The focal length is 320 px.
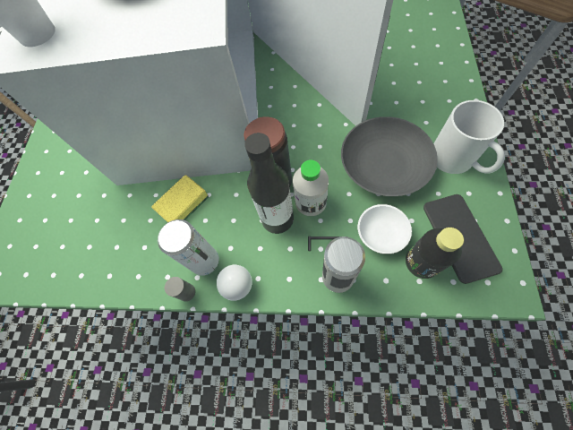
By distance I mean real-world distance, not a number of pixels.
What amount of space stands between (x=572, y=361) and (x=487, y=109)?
96.6cm

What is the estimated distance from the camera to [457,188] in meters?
0.58

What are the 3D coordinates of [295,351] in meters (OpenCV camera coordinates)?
(0.032, 0.458, 1.074)

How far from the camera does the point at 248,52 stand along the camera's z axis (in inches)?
29.34

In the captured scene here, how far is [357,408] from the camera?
3.272 feet

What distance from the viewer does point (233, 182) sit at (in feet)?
2.05

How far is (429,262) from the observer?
1.504 feet

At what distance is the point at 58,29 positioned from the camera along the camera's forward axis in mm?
412

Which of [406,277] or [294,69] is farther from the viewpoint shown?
[294,69]

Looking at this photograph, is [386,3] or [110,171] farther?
[110,171]

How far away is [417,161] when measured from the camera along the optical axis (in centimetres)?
60.0

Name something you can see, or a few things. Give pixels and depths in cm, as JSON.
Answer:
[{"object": "can", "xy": [187, 247], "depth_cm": 43.9}, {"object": "bottle", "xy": [434, 252], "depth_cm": 44.3}, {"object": "ball", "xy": [234, 282], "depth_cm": 49.1}]

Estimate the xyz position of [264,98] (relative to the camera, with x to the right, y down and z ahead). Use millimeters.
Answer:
(-48, -254, 702)

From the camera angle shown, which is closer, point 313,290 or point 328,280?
point 328,280

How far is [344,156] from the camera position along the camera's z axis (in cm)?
59.4

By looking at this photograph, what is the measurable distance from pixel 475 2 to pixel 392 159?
5.387 feet

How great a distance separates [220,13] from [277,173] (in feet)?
0.69

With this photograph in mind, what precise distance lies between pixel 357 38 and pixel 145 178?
0.46 meters
